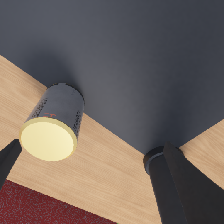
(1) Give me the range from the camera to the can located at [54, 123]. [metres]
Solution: 0.192 m
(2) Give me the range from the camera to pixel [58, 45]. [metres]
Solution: 0.249 m
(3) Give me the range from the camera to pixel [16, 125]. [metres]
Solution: 0.327 m
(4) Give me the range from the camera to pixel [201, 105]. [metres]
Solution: 0.318 m
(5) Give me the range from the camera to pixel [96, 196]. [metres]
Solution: 0.470 m
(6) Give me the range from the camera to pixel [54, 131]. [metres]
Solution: 0.198 m
